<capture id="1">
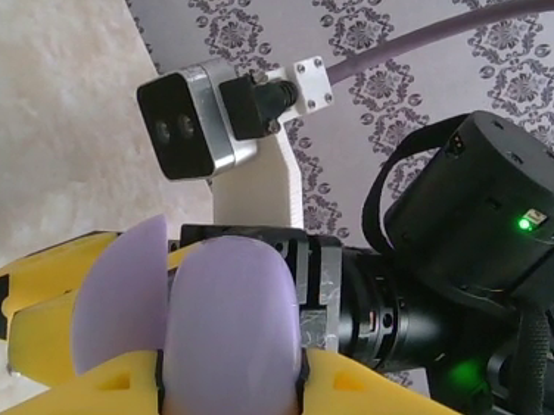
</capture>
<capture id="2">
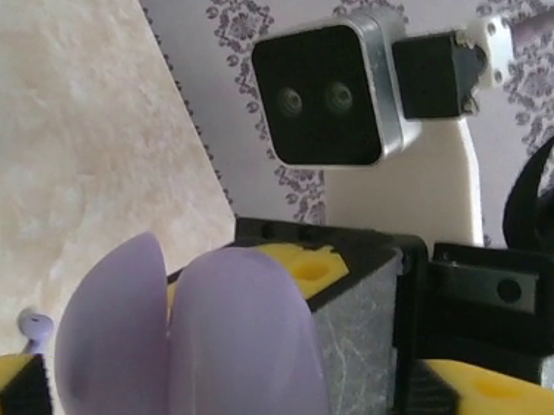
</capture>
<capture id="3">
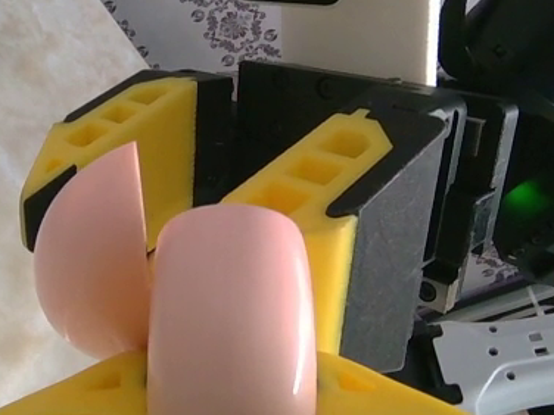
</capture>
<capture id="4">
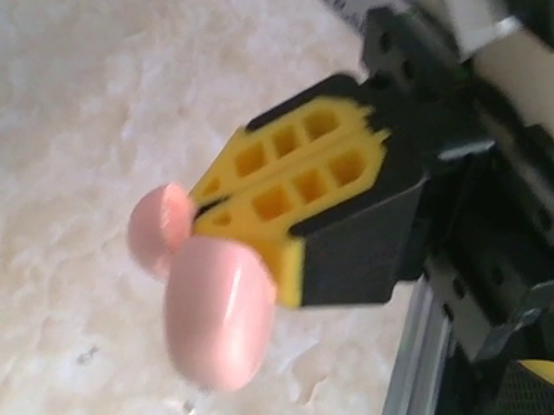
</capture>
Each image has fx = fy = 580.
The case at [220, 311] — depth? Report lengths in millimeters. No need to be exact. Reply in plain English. Looks like 137 millimetres.
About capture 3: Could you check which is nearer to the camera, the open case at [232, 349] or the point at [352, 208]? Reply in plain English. The open case at [232, 349] is closer to the camera.
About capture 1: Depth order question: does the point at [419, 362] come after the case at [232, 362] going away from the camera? yes
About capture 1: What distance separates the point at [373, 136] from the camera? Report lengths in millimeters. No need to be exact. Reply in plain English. Its depth is about 670 millimetres.
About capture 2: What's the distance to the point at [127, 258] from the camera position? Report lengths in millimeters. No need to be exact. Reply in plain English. That's 97 millimetres.
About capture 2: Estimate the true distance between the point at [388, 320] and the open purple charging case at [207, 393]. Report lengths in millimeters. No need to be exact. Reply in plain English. ~68 millimetres
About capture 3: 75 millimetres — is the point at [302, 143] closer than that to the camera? no
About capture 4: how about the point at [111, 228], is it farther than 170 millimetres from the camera yes
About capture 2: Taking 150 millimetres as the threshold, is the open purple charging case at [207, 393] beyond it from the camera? no
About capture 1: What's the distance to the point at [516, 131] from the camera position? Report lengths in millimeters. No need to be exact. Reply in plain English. Around 246 millimetres.
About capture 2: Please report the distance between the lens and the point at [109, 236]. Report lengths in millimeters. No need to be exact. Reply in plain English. Maybe 407 millimetres.
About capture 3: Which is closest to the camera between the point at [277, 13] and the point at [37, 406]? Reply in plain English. The point at [37, 406] sits closer.
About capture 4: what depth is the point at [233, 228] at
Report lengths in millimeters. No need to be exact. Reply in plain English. Depth: 165 millimetres.
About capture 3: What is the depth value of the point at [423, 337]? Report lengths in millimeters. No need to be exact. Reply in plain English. That's 428 millimetres.
